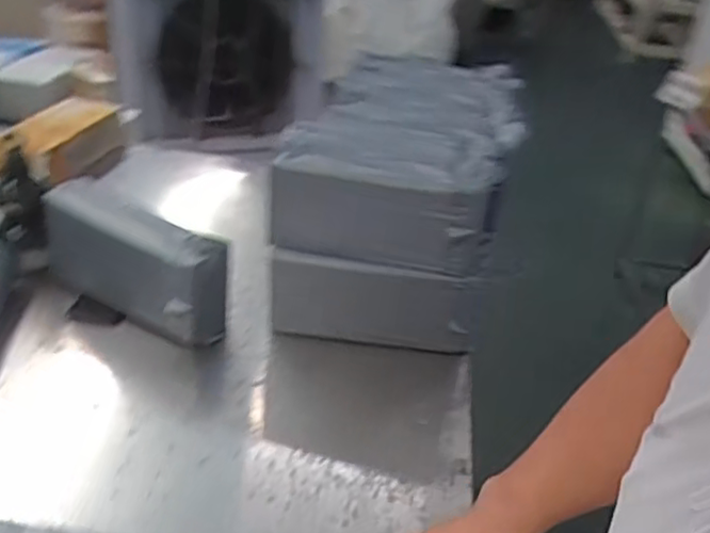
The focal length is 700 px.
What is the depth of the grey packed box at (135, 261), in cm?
106.8
